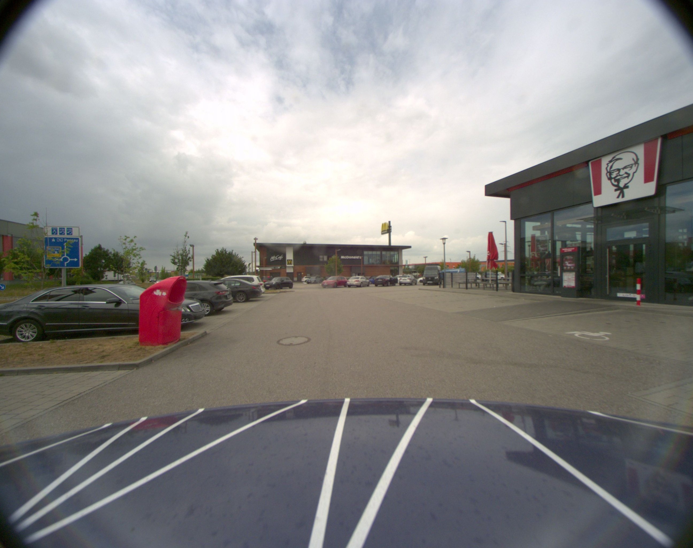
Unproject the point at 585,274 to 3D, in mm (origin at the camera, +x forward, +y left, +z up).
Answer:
(10614, -10372, 103)

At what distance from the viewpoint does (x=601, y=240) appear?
389 inches

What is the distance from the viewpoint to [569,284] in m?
10.7

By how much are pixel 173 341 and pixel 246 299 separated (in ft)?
30.9

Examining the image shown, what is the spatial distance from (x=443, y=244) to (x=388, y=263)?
158 feet

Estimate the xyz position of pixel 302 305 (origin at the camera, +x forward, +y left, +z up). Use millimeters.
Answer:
(13014, 2433, -1553)

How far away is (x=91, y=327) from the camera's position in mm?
6315

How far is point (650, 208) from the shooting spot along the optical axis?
8.55m

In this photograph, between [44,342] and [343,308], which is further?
[343,308]

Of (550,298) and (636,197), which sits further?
(550,298)

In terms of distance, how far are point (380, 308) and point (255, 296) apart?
8.01m

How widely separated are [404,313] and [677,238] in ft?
27.0

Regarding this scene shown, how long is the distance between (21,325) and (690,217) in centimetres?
1836

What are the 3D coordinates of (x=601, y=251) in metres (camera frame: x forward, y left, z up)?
(9.84, -10.28, 1.01)

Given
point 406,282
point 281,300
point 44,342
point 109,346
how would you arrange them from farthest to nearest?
point 406,282 > point 281,300 > point 44,342 > point 109,346

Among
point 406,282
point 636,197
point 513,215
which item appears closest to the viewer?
point 636,197

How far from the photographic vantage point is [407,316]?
346 inches

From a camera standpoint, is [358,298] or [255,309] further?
[358,298]

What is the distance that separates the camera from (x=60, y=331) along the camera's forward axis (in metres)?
6.24

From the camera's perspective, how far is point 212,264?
132 feet

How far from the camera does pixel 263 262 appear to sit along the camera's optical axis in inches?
2302

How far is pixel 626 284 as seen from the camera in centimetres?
2809

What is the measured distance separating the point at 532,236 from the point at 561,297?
75083mm
